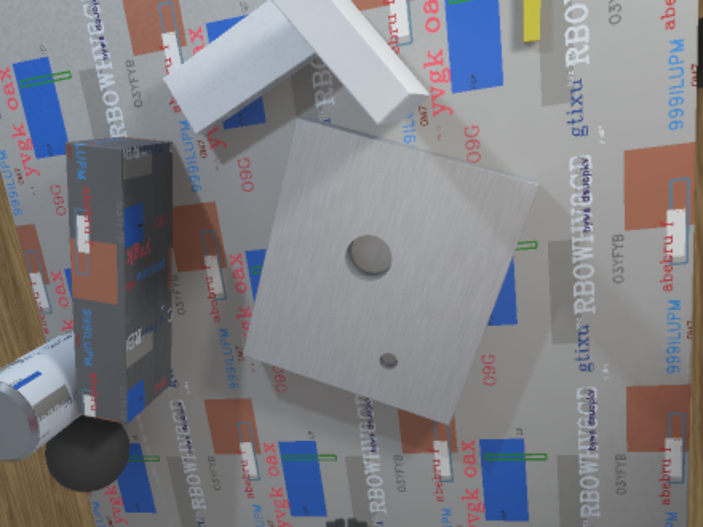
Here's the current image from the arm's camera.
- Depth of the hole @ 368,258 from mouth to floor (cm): 2.5 centimeters
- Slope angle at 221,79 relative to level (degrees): 0°
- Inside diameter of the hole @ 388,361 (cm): 1.3 centimeters
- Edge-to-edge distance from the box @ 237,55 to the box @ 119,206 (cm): 2.6 centimeters
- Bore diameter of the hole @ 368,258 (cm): 3.3 centimeters
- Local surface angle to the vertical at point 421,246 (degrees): 90°
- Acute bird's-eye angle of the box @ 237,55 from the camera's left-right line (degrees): 30°
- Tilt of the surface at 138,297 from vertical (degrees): 0°
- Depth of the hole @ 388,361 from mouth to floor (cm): 1.1 centimeters
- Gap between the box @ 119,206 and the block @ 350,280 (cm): 7.2 centimeters
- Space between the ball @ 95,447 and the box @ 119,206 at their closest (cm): 2.8 centimeters
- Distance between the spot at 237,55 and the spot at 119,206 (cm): 13.3 centimeters
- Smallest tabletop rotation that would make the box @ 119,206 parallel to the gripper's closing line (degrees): 85°
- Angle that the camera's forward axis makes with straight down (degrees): 17°
